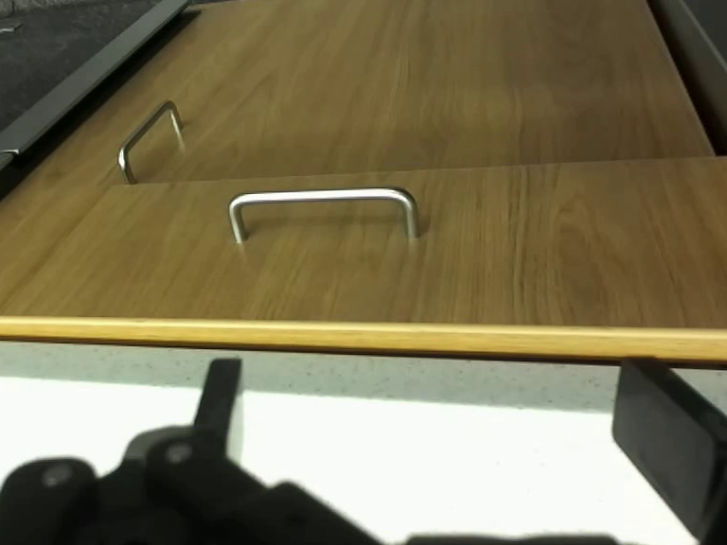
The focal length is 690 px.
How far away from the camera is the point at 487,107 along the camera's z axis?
0.57m

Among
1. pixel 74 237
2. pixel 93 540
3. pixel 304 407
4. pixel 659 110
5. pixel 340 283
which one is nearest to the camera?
pixel 93 540

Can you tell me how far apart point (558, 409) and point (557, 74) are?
386 mm

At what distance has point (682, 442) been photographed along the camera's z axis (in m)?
0.14

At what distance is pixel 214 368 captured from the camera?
0.15 metres

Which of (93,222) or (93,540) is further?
(93,222)

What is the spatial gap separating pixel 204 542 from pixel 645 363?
0.10 metres

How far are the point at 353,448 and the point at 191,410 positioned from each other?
80 millimetres

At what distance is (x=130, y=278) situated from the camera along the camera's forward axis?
0.39 m

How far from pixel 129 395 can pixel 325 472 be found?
0.343 feet

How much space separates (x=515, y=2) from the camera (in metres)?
0.77

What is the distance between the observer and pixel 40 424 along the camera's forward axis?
365 mm

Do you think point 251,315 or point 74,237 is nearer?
point 251,315

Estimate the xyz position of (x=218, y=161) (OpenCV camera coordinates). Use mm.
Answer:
(-120, -92, 565)

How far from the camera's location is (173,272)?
1.273ft

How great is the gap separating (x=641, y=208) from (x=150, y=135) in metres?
0.43

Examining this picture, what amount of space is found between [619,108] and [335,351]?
0.32 metres

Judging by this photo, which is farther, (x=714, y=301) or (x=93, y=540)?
(x=714, y=301)

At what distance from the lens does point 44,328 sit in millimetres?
373

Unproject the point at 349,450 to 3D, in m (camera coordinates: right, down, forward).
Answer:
(-0.007, 0.085, 0.329)

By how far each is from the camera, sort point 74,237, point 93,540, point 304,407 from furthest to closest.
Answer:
1. point 74,237
2. point 304,407
3. point 93,540

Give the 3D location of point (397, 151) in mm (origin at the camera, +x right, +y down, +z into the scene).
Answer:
(24, -90, 530)

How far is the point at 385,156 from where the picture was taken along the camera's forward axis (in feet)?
1.73
